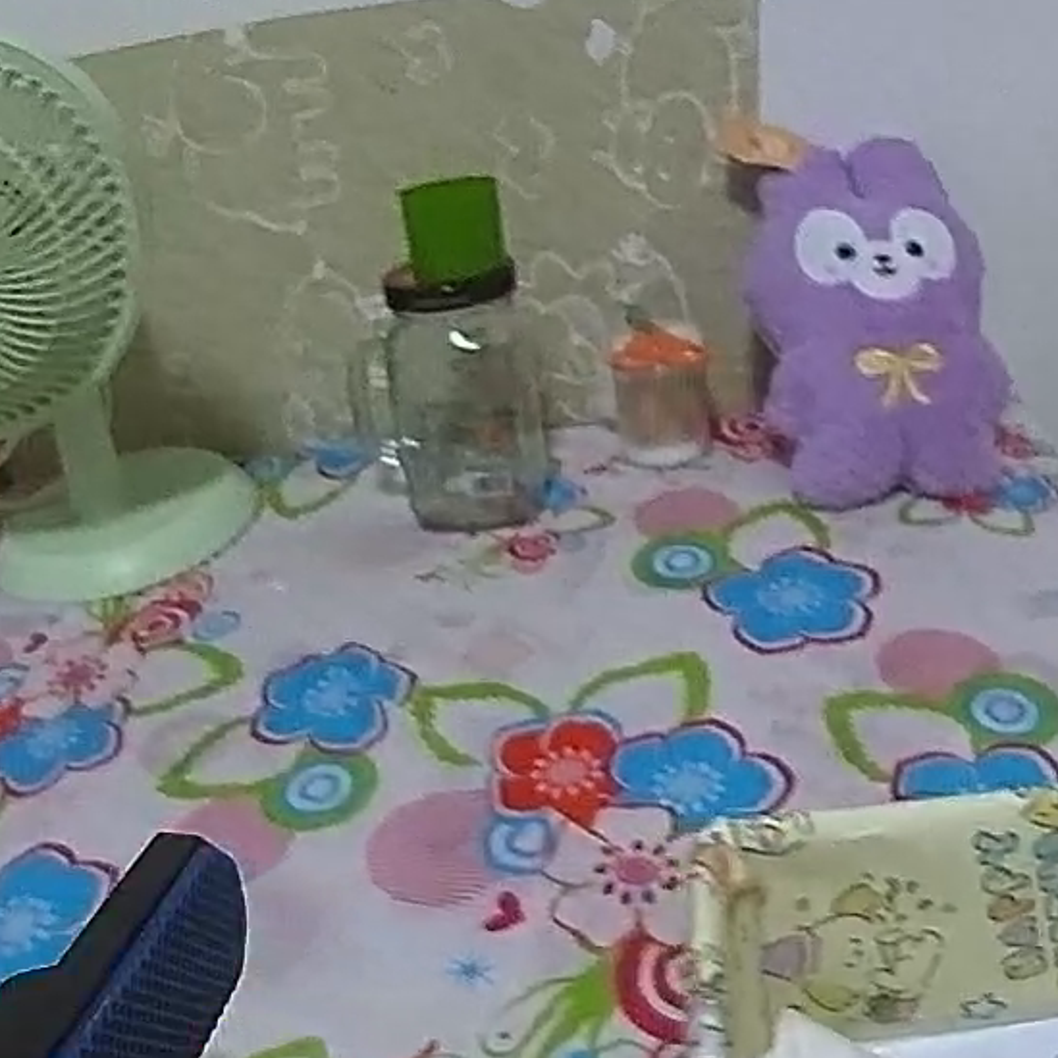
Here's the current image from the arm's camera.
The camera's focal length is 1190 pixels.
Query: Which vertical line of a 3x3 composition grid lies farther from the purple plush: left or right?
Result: left
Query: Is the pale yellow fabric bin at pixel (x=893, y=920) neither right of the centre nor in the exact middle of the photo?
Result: no
